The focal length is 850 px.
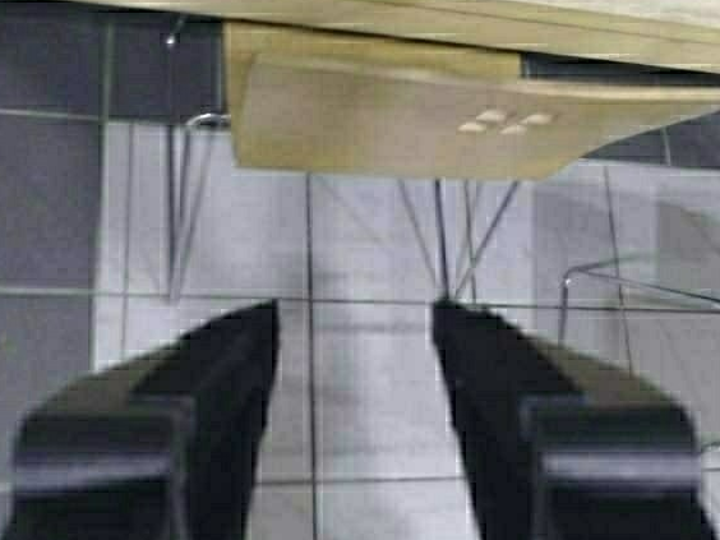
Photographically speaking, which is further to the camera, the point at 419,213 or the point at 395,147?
the point at 419,213

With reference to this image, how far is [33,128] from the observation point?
4.260 feet

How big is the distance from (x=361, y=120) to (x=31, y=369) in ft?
2.386

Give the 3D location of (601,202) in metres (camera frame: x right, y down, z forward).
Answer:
(0.437, -0.122, 1.529)

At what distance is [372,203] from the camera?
1417mm

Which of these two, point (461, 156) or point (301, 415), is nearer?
point (461, 156)

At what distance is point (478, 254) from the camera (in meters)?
1.435

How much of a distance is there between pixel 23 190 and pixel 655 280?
1068 mm

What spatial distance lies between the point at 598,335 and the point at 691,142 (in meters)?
0.437

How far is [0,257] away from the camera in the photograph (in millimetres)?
1246

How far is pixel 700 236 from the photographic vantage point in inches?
61.40

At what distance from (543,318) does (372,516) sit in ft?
1.461

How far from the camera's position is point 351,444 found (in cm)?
131.4

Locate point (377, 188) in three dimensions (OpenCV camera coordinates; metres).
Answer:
(0.029, -0.137, 1.431)

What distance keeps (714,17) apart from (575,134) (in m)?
0.154

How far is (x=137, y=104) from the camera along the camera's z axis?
1.344 metres

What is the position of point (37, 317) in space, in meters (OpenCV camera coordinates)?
(-0.467, 0.069, 1.239)

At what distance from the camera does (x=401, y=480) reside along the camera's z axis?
1.319 m

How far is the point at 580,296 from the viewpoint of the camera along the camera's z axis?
1.475 metres

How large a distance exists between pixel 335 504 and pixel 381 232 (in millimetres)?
443
